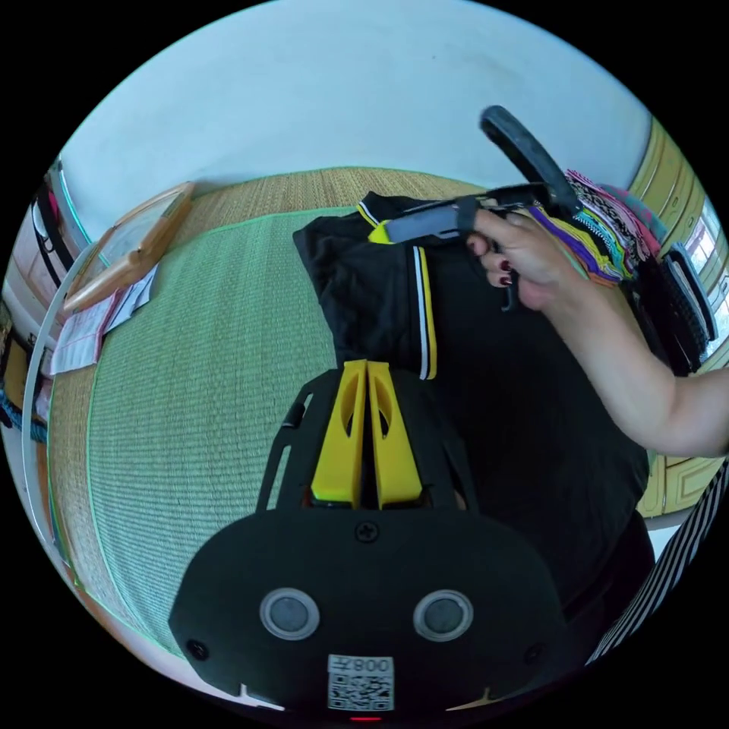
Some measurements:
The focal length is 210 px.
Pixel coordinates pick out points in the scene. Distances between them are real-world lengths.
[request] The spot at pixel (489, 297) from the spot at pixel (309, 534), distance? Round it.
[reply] 13 inches
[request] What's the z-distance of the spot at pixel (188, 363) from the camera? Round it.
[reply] 8 inches
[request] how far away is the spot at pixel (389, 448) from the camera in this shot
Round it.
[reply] 3 inches
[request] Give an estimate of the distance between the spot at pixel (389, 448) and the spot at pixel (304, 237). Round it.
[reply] 12 inches
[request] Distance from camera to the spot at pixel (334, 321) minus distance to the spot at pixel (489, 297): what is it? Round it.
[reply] -2 inches
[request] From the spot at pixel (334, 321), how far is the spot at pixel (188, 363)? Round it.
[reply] 7 inches
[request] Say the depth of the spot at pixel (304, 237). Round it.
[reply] 10 inches
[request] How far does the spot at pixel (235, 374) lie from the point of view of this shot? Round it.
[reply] 8 inches
